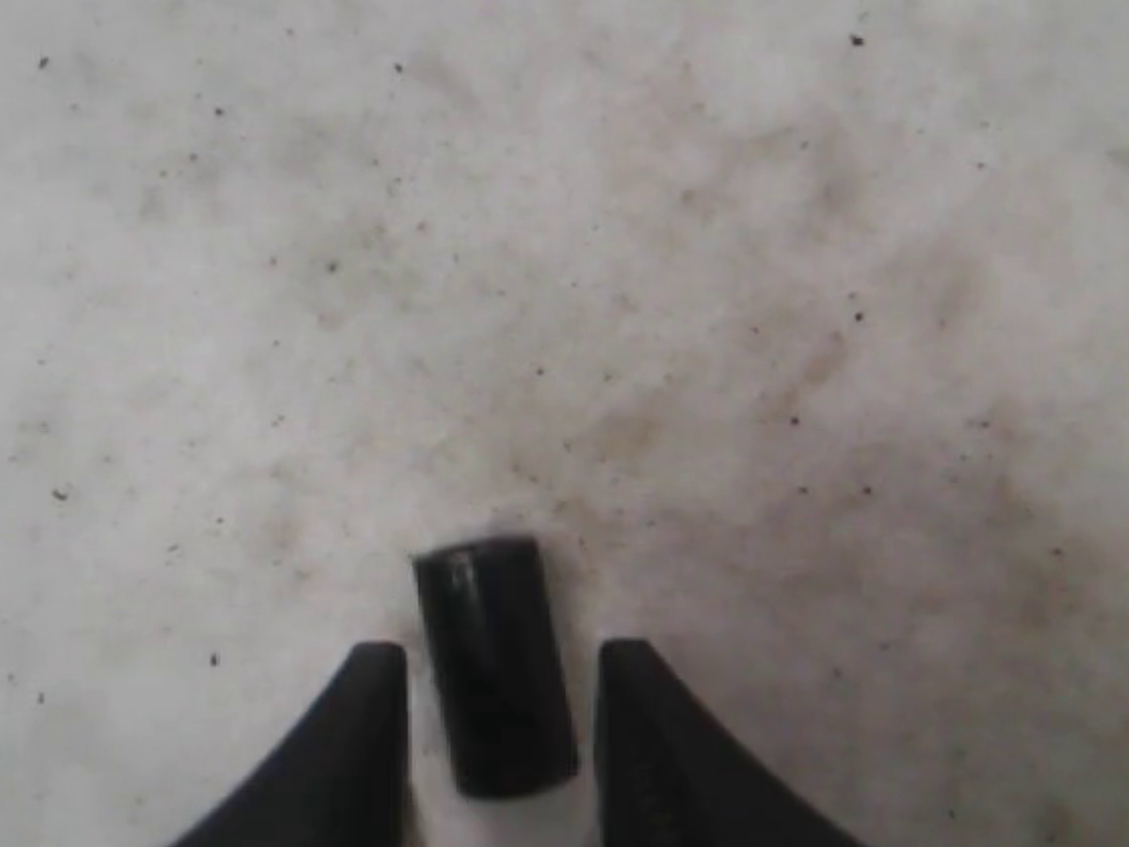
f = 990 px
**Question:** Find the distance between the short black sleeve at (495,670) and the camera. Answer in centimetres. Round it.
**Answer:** The short black sleeve at (495,670) sits about 13 cm away.

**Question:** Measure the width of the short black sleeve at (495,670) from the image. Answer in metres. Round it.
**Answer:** About 0.02 m across.

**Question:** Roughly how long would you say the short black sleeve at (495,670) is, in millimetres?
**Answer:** I'd say 35 mm.

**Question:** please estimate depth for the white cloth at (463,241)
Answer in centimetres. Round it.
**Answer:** Looks like 14 cm.

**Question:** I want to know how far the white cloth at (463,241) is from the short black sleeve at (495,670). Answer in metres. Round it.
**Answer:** I'd say 0.06 m.

